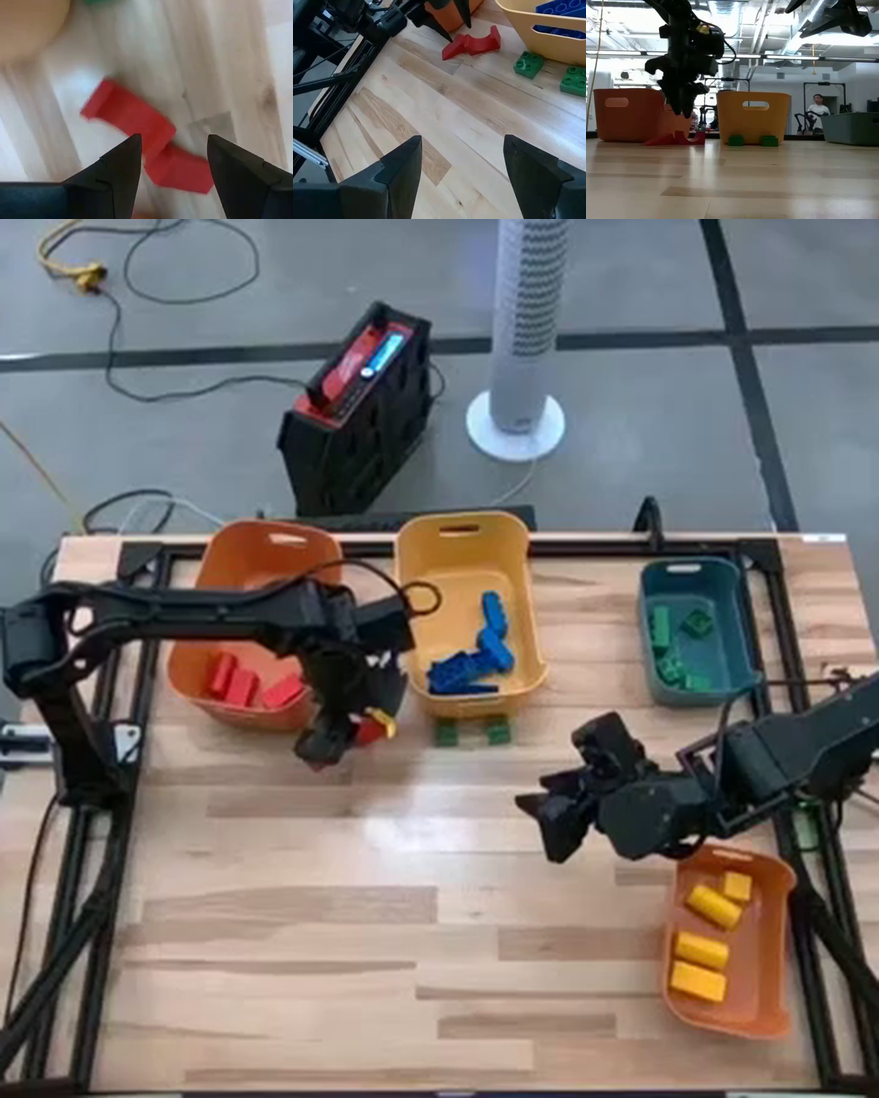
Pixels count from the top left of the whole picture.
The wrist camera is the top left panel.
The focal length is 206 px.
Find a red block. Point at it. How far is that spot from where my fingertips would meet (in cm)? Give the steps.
Where the fingertips would meet: at (175, 143), depth: about 11.0 cm
Red block: at (142, 127), depth: about 15.6 cm
Forward = object depth - fingertip depth = 15.6 - 11.0 = 4.6 cm
Right of the fingertips: about -2.1 cm
Down from the fingertips: about -0.4 cm
Total distance = sqrt(forward^2 + right^2 + down^2) = sqrt(4.6^2 + (-2.1)^2 + (-0.4)^2) = 5.1 cm
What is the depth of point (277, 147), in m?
0.20
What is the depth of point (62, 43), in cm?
14.7
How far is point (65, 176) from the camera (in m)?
0.17
